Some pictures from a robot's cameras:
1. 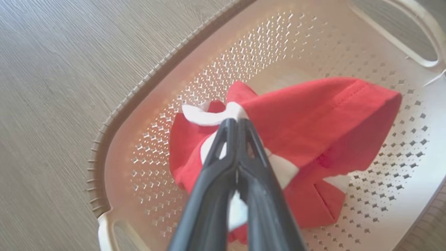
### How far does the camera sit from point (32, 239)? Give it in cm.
~36.8 cm

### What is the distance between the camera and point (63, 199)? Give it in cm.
~37.3 cm

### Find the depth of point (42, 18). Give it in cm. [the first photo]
~43.0 cm

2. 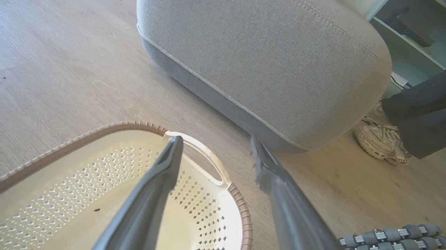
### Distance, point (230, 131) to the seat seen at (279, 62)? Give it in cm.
~25.1 cm

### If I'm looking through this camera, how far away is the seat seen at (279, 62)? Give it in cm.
~31.5 cm

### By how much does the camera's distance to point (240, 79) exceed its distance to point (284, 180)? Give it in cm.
~29.5 cm

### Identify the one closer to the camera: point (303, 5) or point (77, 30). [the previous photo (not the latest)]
point (303, 5)

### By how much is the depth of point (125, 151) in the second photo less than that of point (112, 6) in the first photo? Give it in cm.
17.5 cm

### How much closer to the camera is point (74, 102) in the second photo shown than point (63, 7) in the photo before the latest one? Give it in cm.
6.6 cm

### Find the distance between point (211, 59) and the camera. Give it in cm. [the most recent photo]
~37.4 cm

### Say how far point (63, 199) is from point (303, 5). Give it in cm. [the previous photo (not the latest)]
~39.8 cm

